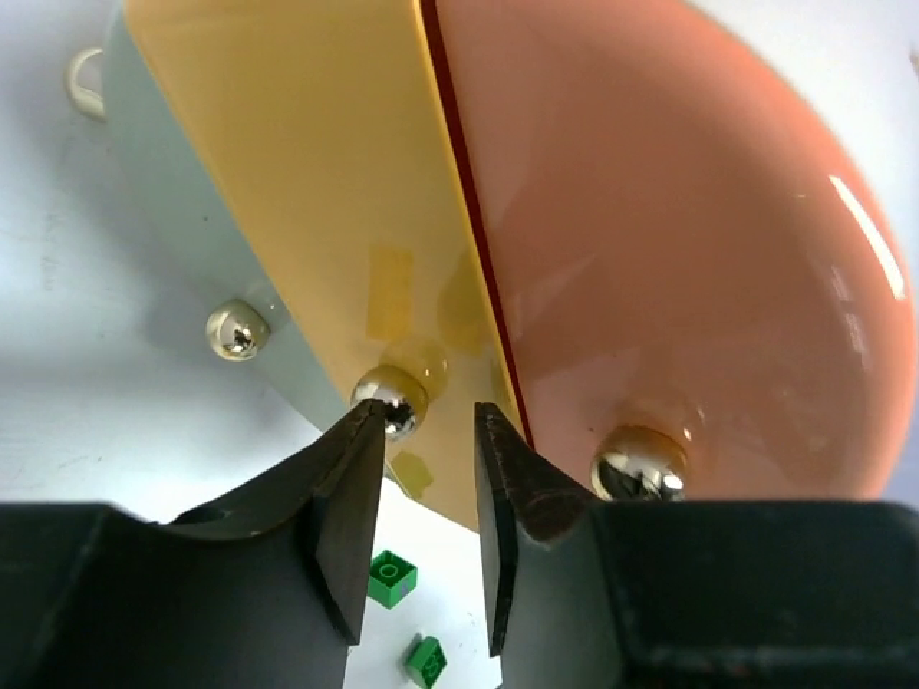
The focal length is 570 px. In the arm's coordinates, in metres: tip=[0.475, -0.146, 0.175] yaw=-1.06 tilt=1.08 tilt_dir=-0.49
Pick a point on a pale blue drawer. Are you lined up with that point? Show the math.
Pale blue drawer: at (180, 217)
Where the gripper would land if lowered vertically: (113, 312)
Error right in the image ~ 0.000 m
Error up in the image ~ 0.043 m
Image right, in the arm's axes = (cos(yaw), sin(yaw)) = (cos(-1.06), sin(-1.06)) = (0.489, -0.872)
Image up, in the arm's axes = (-sin(yaw), cos(yaw)) = (0.872, 0.489)
Move = error right * image right + error up * image up = 0.000 * (0.489, -0.872) + 0.043 * (0.872, 0.489) = (0.037, 0.021) m
Goal = tip + move = (0.475, -0.146) + (0.037, 0.021) = (0.512, -0.125) m
Distance to move = sqrt(0.037**2 + 0.021**2) = 0.043 m
Lined up (within 0.02 m)? 0.043 >= 0.02, so no
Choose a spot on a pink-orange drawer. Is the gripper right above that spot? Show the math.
Pink-orange drawer: at (677, 259)
Where the gripper would land if lowered vertically: (113, 312)
Error right in the image ~ -0.002 m
Error up in the image ~ 0.049 m
Image right, in the arm's axes = (cos(yaw), sin(yaw)) = (cos(-1.06), sin(-1.06)) = (0.489, -0.872)
Image up, in the arm's axes = (-sin(yaw), cos(yaw)) = (0.872, 0.489)
Move = error right * image right + error up * image up = -0.002 * (0.489, -0.872) + 0.049 * (0.872, 0.489) = (0.042, 0.026) m
Goal = tip + move = (0.475, -0.146) + (0.042, 0.026) = (0.517, -0.120) m
Distance to move = sqrt(0.042**2 + 0.026**2) = 0.049 m
Lined up (within 0.02 m)? 0.049 >= 0.02, so no
